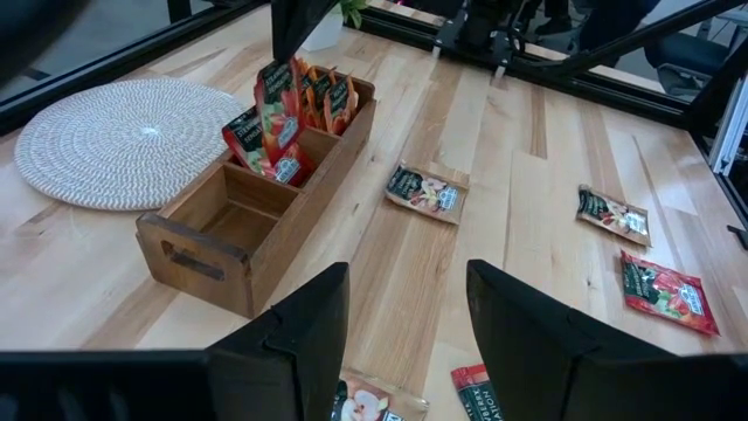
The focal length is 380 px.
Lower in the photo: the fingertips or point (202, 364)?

In the photo, point (202, 364) appears lower than the fingertips.

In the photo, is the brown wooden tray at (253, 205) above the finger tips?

Yes.

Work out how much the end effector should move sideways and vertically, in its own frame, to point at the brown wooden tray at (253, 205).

The in-plane displacement from the gripper axis to the brown wooden tray at (253, 205) amounts to 0.111 meters left and 0.043 meters down.

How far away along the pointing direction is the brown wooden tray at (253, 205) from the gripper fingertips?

Measured along the approach axis, the fingertips are short of the brown wooden tray at (253, 205) by 0.195 meters.

